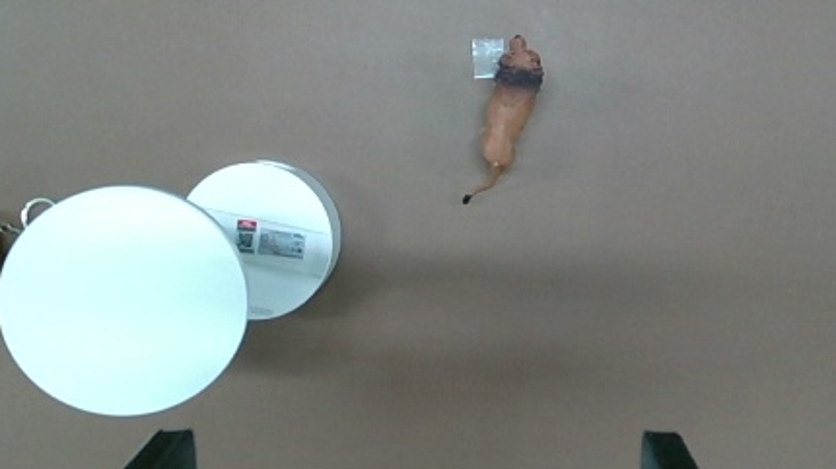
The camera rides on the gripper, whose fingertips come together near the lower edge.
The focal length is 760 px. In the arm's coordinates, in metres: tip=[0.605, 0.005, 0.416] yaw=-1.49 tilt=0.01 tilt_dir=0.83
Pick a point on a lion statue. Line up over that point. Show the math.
Lion statue: pixel (506, 106)
Spot straight below the gripper: (461, 201)
Error right in the image: about 0.034 m
Error up in the image: about 0.073 m
Image right, in the arm's axes = (cos(yaw), sin(yaw)) = (cos(-1.49), sin(-1.49)) = (0.081, -0.997)
Image up, in the arm's axes = (-sin(yaw), cos(yaw)) = (0.997, 0.081)
Move = error right * image right + error up * image up = 0.034 * (0.081, -0.997) + 0.073 * (0.997, 0.081) = (0.076, -0.028) m
Goal = tip + move = (0.605, 0.005) + (0.076, -0.028) = (0.681, -0.023) m
Length of the move = sqrt(0.076^2 + (-0.028)^2) = 0.081 m
Lined up to begin with (within 0.02 m)? 0.081 >= 0.02, so no
